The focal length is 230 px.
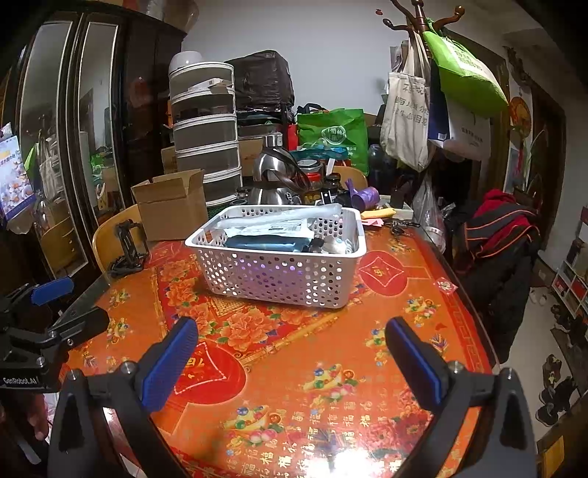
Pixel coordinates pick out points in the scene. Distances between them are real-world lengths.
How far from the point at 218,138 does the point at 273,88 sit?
0.559 m

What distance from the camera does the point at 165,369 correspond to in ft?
0.216

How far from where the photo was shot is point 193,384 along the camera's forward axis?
260mm

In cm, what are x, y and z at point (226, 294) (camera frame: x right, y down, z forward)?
(-12.2, 8.0, 41.1)

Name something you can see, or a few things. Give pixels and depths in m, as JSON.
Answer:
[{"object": "dark blue pouch", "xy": [266, 242], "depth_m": 0.360}, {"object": "white perforated basket", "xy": [279, 279], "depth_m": 0.351}]

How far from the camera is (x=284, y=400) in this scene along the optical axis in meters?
0.245

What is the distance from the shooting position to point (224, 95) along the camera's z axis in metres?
0.601

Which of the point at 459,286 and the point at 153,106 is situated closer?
the point at 459,286

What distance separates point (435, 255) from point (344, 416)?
0.482m

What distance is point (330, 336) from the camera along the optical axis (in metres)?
0.334

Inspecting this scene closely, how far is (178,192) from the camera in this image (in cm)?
57.1

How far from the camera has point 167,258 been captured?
1.843ft

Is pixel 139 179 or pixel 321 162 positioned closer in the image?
pixel 321 162

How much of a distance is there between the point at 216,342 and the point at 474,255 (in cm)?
81.6

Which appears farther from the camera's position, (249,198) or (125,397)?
(249,198)

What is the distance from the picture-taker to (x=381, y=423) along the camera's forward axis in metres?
0.202

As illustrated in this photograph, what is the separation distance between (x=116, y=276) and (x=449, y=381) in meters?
0.695

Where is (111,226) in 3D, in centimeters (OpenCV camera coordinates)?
(-63.2, -9.2, 60.4)
